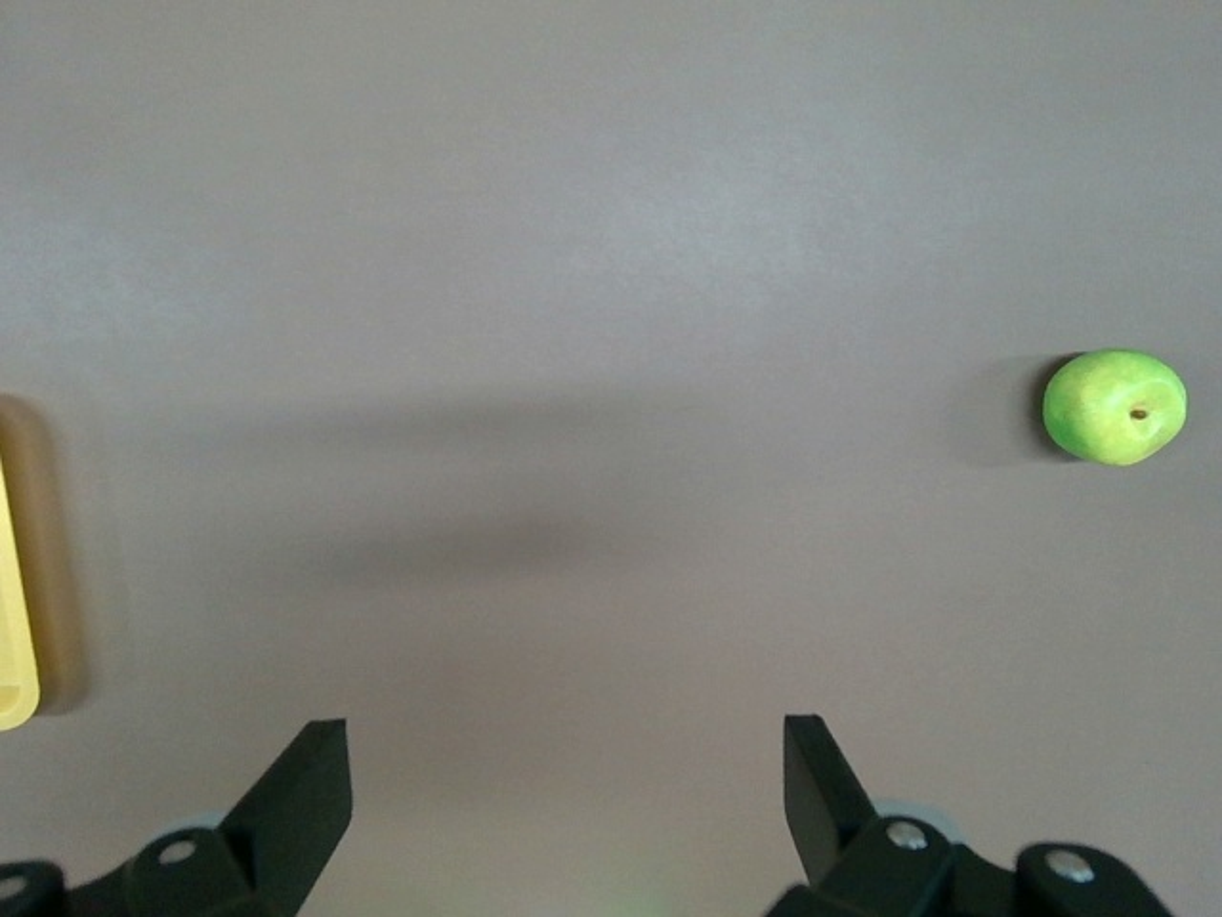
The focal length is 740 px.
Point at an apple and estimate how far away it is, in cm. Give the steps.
Position in the image: (1114, 402)
Edge pixels: (1115, 350), (1115, 465)
Size in pixels = 465 - 350 = 115 px
True size ≈ 7.9 cm
Distance = focal length · true size / size in pixels = 740 · 7.9 / 115 = 50.8 cm
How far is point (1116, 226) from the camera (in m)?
0.530
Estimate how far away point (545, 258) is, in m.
0.533
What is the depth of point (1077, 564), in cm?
58.2
